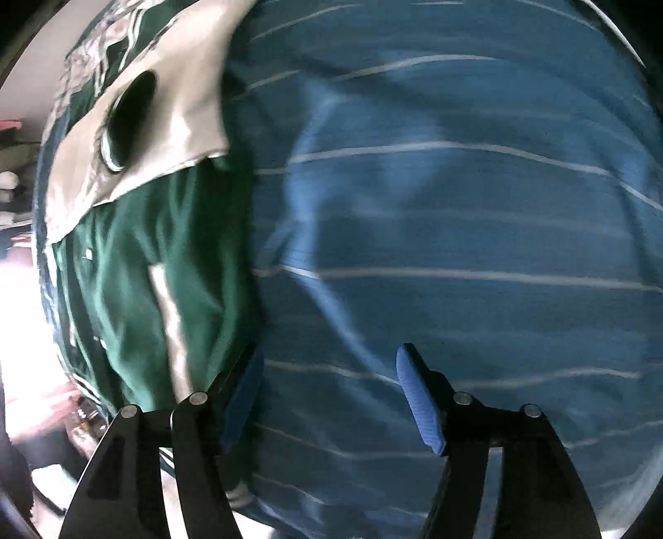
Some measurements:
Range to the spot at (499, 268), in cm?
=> 11.3 cm
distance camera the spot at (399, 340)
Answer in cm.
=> 13.6 cm
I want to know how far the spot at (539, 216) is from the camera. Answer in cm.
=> 10.0 cm
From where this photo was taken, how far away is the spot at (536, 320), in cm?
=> 10.7 cm
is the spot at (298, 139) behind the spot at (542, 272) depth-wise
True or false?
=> true
